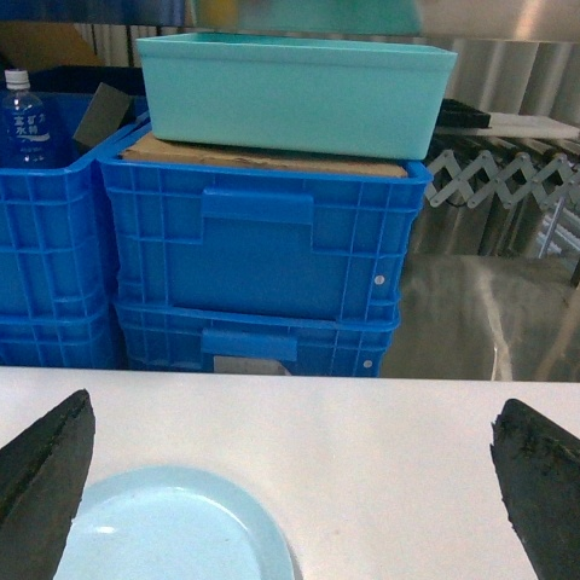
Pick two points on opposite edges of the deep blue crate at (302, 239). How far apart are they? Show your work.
True size ≈ 29.1 cm
Endpoints: (117, 235), (408, 242)
Apparent size = √((408 − 117)² + (242 − 235)²) = 291 px
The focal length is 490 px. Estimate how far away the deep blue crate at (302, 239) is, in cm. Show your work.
Distance = focal length × true size ÷ apparent size = 490 × 29.1 ÷ 291 = 49.0 cm
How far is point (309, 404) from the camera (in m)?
0.48
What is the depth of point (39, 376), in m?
0.50
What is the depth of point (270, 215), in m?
0.46
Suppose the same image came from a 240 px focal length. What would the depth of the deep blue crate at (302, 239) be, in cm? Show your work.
Distance = focal length × true size ÷ apparent size = 240 × 29.1 ÷ 291 = 24.0 cm
